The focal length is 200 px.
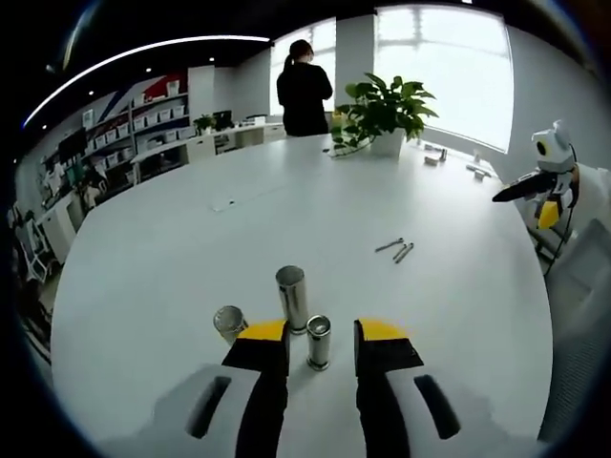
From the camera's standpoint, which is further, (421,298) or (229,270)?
(229,270)

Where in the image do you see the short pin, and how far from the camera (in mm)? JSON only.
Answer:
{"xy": [318, 343], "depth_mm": 106}

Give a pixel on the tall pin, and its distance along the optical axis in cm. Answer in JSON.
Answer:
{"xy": [294, 298], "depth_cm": 13.4}

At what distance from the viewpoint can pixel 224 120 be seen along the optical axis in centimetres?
293.1

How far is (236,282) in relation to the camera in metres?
0.20

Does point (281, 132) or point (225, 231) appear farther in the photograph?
point (281, 132)

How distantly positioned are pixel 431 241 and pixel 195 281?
0.33m

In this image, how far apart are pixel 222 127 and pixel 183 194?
3.33 meters

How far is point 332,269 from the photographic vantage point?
227 millimetres

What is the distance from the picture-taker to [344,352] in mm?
144

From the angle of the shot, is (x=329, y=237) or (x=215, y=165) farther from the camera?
(x=215, y=165)

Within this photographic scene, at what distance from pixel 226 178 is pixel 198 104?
5147 millimetres

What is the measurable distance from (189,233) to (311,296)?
0.749ft

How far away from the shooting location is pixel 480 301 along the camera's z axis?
17.3cm

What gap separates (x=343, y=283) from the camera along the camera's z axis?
0.21 meters

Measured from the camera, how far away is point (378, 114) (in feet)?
2.14

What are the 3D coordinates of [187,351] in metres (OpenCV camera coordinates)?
(-0.116, 0.105, 0.129)

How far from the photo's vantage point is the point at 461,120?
156.0cm

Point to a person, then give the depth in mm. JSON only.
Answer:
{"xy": [304, 90], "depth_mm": 1269}

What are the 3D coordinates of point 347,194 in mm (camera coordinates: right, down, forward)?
(59, -82, 407)
